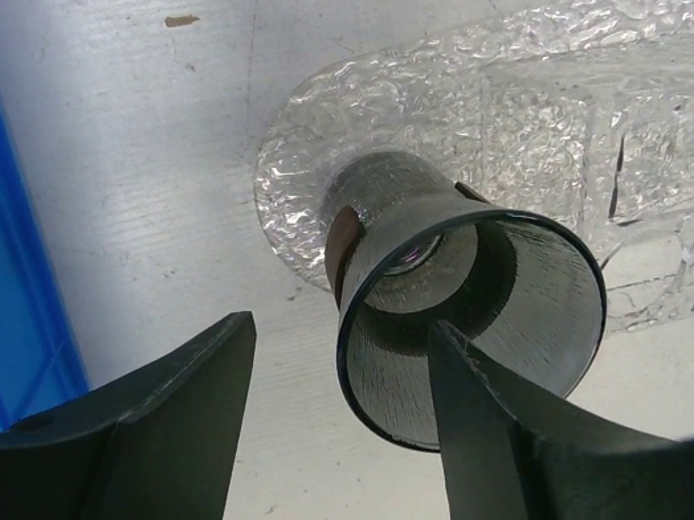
depth at the spot at pixel (601, 98) (centimeters) = 24.4
the spot at pixel (56, 356) distance to camera (centimeters) = 23.1
the spot at pixel (429, 98) distance from viewpoint (centimeters) = 23.0
